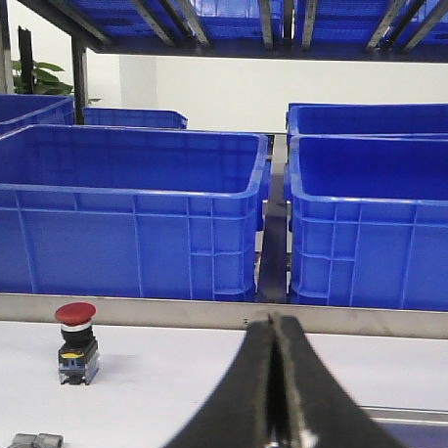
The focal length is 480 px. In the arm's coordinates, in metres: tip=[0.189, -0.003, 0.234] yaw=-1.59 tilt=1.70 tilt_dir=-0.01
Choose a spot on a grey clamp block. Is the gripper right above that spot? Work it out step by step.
Grey clamp block: at (43, 445)
Where the gripper would land: below the image
Gap right in the image ≈ -0.184 m
Gap up in the image ≈ 0.231 m
Image right, in the arm's axes = (cos(yaw), sin(yaw)) = (cos(-1.59), sin(-1.59)) = (-0.019, -1.000)
Image up, in the arm's axes = (-sin(yaw), cos(yaw)) = (1.000, -0.019)
Move = gap right · image right + gap up · image up = -0.184 · (-0.019, -1.000) + 0.231 · (1.000, -0.019) = (0.234, 0.180) m
New position = tip + move = (0.189, -0.003) + (0.234, 0.180) = (0.423, 0.177) m
Length of the move = √(0.234² + 0.180²) = 0.295 m
Lined up (within 0.02 m)? 0.295 ≥ 0.02, so no
